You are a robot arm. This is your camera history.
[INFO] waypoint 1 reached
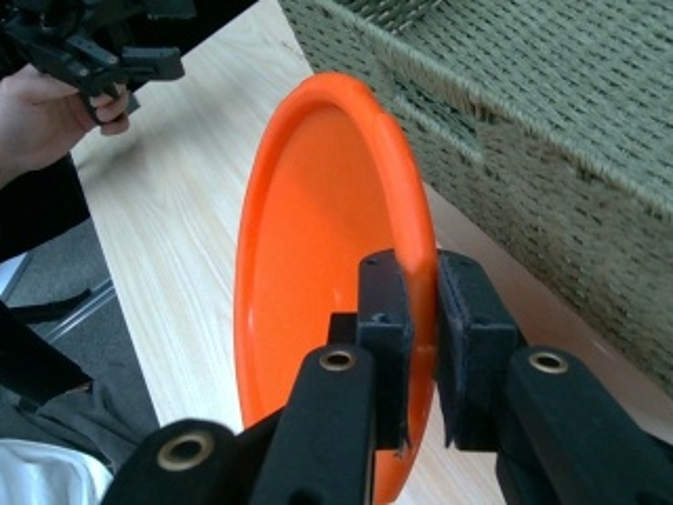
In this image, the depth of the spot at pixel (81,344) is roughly 143.2 cm.
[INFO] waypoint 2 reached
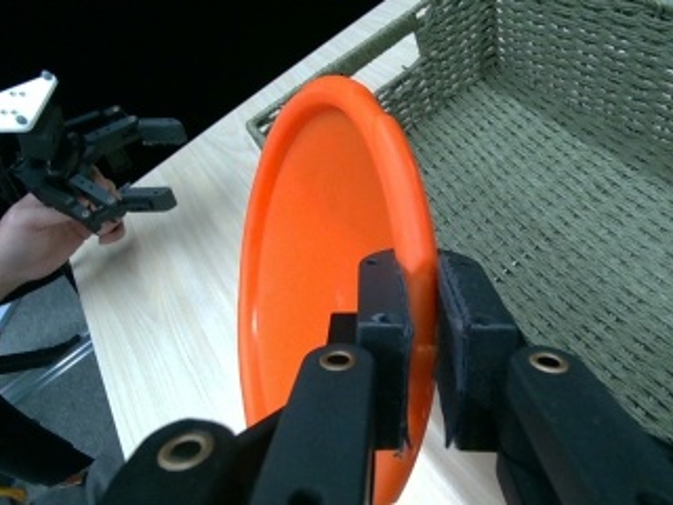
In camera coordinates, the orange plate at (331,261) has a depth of 19.6 cm.
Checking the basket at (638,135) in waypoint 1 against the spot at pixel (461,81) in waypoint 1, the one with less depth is the spot at pixel (461,81) in waypoint 1.
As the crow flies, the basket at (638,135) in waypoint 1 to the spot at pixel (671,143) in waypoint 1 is 2.0 cm.
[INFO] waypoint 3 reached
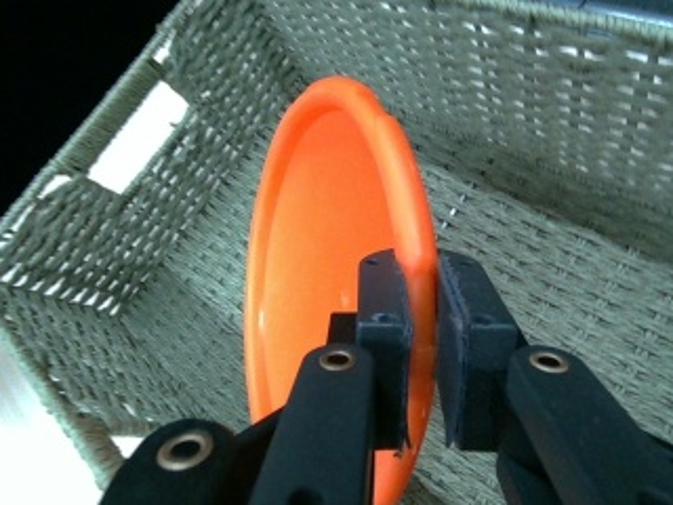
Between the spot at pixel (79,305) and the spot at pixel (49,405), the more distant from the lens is the spot at pixel (79,305).
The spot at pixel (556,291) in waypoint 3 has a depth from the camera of 24.8 cm.
